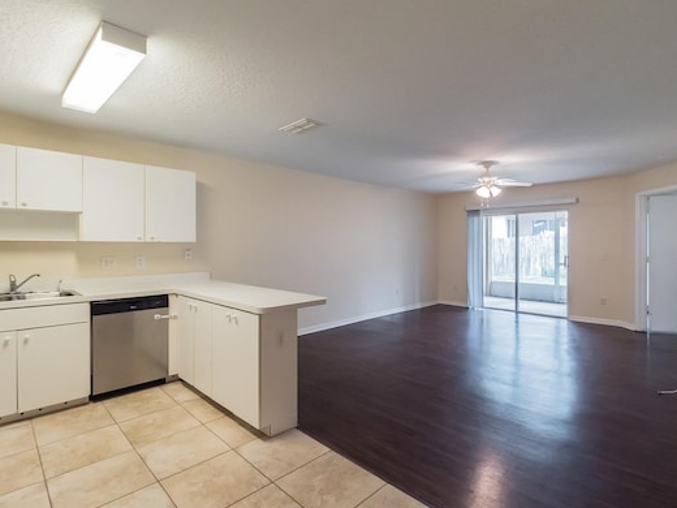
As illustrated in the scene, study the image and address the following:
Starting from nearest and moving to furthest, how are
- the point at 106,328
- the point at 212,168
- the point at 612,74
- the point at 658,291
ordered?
the point at 612,74 < the point at 106,328 < the point at 212,168 < the point at 658,291

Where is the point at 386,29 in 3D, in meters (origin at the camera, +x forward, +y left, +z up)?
(1.82, -0.24, 1.13)

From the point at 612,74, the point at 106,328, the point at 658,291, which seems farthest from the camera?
the point at 658,291

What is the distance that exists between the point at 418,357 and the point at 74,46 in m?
4.05

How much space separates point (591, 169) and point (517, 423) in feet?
13.7

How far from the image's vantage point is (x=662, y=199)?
5321 millimetres

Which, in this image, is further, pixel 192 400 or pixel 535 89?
pixel 192 400

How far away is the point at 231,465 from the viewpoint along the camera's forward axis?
7.26 feet

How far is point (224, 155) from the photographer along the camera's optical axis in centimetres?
436

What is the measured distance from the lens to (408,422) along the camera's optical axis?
2747mm

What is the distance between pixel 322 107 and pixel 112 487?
2784 millimetres

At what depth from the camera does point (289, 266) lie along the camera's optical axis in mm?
5125

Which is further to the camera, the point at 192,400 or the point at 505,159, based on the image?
the point at 505,159

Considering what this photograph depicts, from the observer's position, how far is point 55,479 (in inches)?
81.5

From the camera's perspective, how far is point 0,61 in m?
2.16

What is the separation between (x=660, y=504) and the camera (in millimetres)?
1886

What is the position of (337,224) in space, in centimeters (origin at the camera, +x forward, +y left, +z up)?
(579, 1, 47)

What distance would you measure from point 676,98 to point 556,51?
1.40m

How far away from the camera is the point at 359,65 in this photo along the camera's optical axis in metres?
2.19

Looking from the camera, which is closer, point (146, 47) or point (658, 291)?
point (146, 47)

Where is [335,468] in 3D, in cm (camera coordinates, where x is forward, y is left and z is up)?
(219, 2, -127)

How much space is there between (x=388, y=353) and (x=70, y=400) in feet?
10.2

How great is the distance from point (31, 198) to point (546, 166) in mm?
5604
